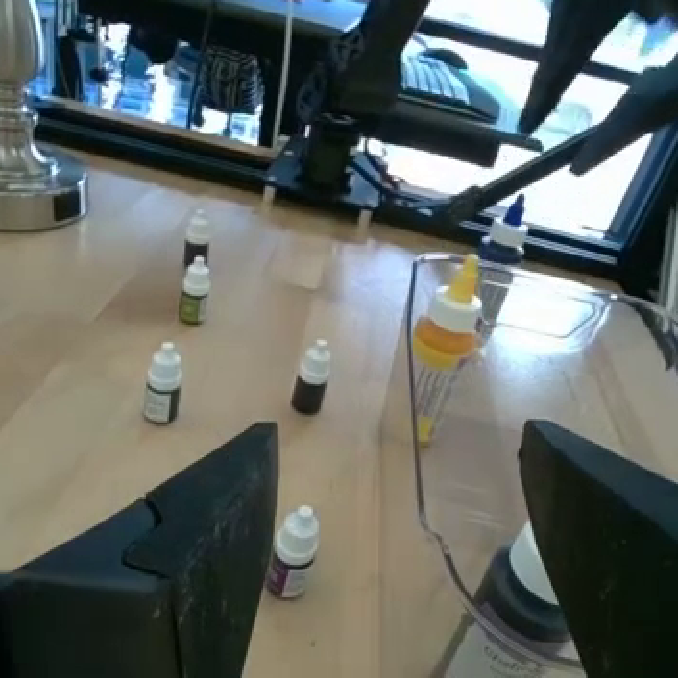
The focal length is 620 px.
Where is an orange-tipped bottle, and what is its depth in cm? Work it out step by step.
Pixel: (446, 329)
Edges: (413, 332), (463, 357)
Span in the image = √((463 - 413)² + (357 - 332)²) = 56 px
Physical span ≈ 3.0 cm
Depth = focal length · physical span / span in the image = 620 · 3.0 / 56 = 33.2 cm
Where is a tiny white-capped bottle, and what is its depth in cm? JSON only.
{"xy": [164, 377], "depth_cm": 33.7}
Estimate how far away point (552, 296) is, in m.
0.63
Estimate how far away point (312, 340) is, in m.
0.46
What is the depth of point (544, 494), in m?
0.09
